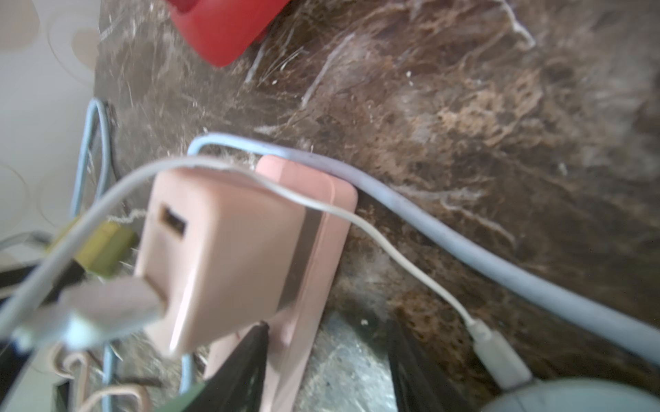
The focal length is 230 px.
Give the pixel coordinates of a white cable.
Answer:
(393, 250)

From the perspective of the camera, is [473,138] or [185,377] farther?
[185,377]

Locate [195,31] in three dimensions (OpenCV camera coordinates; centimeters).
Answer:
(-7.1, -8.6, 12.3)

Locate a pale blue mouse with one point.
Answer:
(571, 396)

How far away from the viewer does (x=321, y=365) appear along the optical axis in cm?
11.6

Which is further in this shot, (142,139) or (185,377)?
(142,139)

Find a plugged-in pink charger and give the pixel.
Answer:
[221, 257]

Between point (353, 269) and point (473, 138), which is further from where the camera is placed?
point (353, 269)

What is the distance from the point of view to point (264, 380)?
0.09 m

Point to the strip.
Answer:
(321, 250)

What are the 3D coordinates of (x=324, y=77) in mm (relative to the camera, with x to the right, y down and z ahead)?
(-2, -62, 121)

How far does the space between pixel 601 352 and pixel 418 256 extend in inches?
2.17

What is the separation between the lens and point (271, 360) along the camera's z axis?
0.10m

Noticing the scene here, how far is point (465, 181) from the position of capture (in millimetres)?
87

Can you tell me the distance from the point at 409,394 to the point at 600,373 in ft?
0.18

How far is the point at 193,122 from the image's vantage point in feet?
0.61

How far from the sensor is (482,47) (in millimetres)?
85

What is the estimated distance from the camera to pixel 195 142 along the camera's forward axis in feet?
0.54

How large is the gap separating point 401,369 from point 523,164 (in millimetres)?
78

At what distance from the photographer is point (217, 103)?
170 millimetres

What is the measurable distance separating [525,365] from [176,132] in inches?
10.05
